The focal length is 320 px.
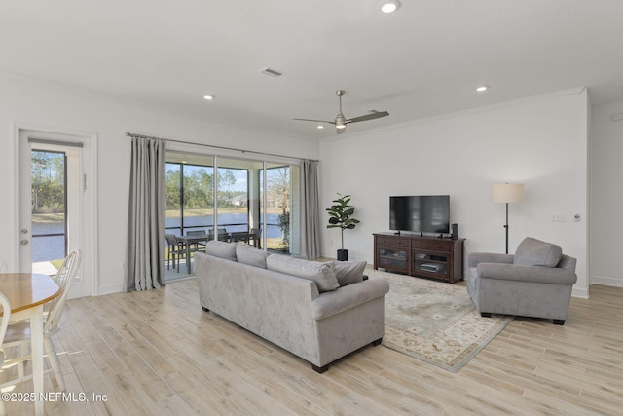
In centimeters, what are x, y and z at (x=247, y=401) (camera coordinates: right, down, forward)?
(-45, 137, 226)

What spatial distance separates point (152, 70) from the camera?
12.4ft

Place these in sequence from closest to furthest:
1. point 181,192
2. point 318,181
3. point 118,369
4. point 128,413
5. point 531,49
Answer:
point 128,413 < point 118,369 < point 531,49 < point 181,192 < point 318,181

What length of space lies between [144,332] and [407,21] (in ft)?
13.1

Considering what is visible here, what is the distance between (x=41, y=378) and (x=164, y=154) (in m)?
3.97

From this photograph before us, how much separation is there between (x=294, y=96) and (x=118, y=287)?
3.97 metres

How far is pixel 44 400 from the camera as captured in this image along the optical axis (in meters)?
2.24

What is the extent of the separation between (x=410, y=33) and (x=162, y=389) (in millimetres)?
3656

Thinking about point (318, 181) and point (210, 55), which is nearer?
point (210, 55)

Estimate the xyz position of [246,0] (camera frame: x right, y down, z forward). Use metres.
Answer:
(-0.51, -1.62, 2.50)

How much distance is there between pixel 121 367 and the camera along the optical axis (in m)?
2.70

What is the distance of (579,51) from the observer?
11.0ft

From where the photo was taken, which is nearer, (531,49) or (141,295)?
(531,49)

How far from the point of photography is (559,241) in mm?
4785

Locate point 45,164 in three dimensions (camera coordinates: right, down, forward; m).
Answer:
(-3.69, -0.61, 4.43)

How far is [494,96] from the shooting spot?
15.9 feet

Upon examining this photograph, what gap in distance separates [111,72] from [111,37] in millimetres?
945

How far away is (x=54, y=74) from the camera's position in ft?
12.9

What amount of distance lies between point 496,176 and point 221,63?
460 centimetres

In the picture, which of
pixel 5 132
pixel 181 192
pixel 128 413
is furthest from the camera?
pixel 181 192

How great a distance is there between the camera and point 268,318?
9.91ft

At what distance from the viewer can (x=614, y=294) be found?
464 cm

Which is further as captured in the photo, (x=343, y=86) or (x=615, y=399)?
(x=343, y=86)
